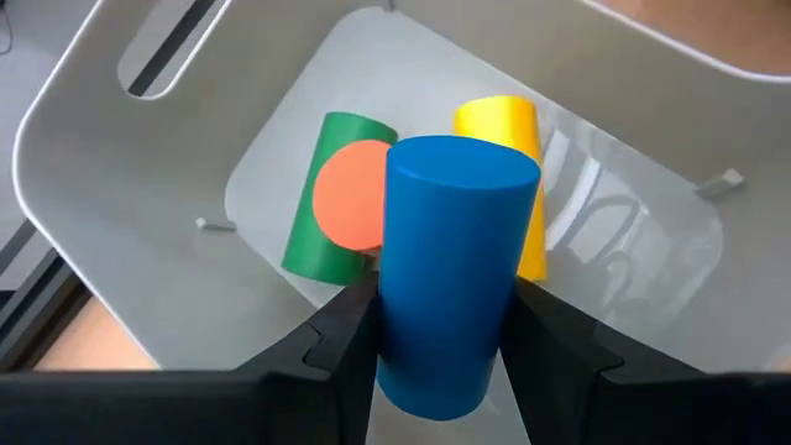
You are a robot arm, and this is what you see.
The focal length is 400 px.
Left or right in the image: which way should the grey tray at x=113, y=162 be moved to line up with the gripper?
Right
i'm wondering: would 20mm forward take the fingertips past the grey tray at x=113, y=162? Reply YES or NO.
NO
Taking the blue cylinder at x=460, y=235 as reference, does the grey tray at x=113, y=162 lie to the right or left of it in the picture?
Left
With the camera as the reference point, is the blue cylinder at x=460, y=235 farther or closer than the grey tray at x=113, y=162?
Closer
If the grey tray at x=113, y=162 were slid to the blue cylinder at x=460, y=235, which way would it move in the image, down or up?
Down
